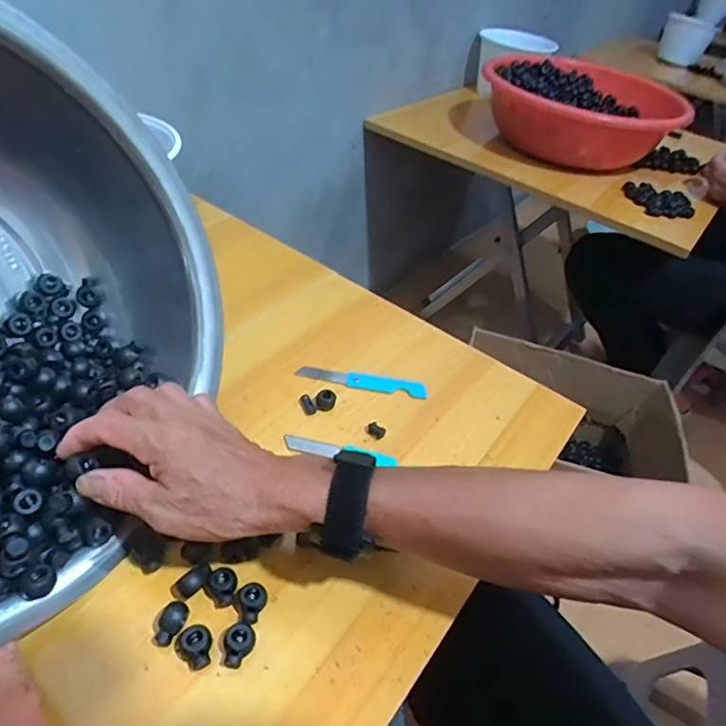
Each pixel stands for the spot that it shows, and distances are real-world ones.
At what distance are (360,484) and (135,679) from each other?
0.538 ft

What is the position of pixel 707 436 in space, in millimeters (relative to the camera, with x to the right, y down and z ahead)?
(782, 167, 1206)

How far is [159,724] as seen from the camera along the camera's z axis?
275 millimetres

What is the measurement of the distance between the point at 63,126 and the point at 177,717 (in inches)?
13.90

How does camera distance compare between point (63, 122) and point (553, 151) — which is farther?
point (553, 151)

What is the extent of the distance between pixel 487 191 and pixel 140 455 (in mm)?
1242

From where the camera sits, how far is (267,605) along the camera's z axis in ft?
1.071

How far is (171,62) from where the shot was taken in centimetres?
63.6

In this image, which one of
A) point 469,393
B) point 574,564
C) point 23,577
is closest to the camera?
point 574,564

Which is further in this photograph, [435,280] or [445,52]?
[435,280]

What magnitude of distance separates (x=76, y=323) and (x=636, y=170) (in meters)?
0.976

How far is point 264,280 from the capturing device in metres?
0.632

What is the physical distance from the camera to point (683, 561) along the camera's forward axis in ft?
0.777

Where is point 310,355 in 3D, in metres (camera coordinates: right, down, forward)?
(-0.050, -0.007, 0.504)

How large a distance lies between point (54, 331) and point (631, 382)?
89.2cm

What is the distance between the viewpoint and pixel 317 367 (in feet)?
1.613

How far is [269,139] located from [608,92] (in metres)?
0.710

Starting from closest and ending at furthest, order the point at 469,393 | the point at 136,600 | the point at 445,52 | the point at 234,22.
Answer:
the point at 136,600 < the point at 469,393 < the point at 234,22 < the point at 445,52

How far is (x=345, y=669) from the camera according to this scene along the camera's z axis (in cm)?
30.7

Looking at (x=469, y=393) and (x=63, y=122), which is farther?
(x=469, y=393)

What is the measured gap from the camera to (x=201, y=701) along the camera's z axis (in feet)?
0.934

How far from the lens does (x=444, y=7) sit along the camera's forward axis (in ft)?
3.256

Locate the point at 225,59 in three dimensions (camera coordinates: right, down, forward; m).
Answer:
(-0.182, -0.401, 0.701)
